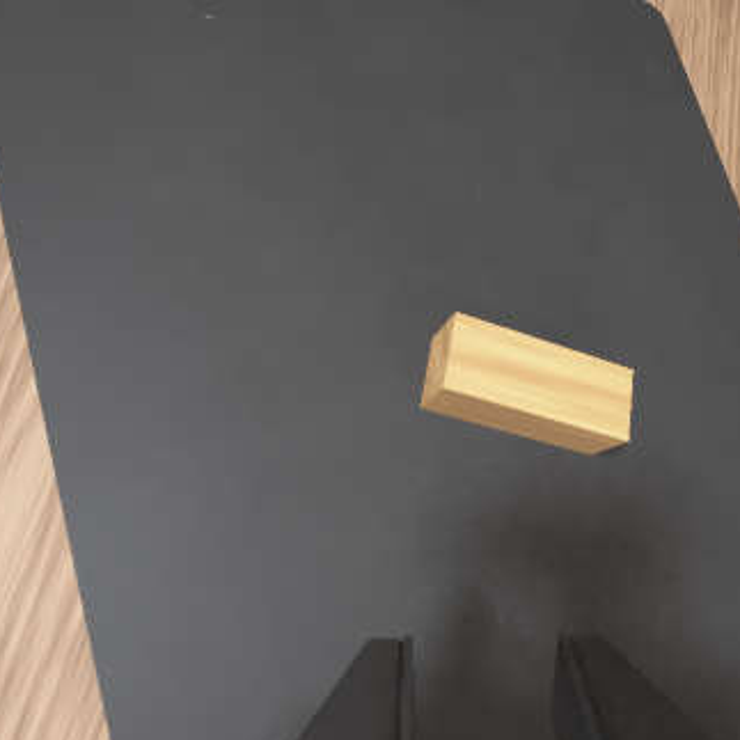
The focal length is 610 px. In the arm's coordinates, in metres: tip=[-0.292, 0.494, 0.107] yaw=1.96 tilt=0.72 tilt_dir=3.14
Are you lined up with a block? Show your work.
Block: at (528, 386)
Spot straight below the gripper: (380, 645)
Error right in the image ≈ 0.037 m
Error up in the image ≈ 0.068 m
Image right, in the arm's axes = (cos(yaw), sin(yaw)) = (cos(1.96), sin(1.96)) = (-0.379, 0.925)
Image up, in the arm's axes = (-sin(yaw), cos(yaw)) = (-0.925, -0.379)
Move = error right × image right + error up × image up = 0.037 × (-0.379, 0.925) + 0.068 × (-0.925, -0.379) = (-0.077, 0.008) m
Goal = tip + move = (-0.292, 0.494) + (-0.077, 0.008) = (-0.369, 0.502) m
Length of the move = √((-0.077)² + 0.008²) = 0.077 m
Lined up (within 0.02 m)? 0.077 ≥ 0.02, so no
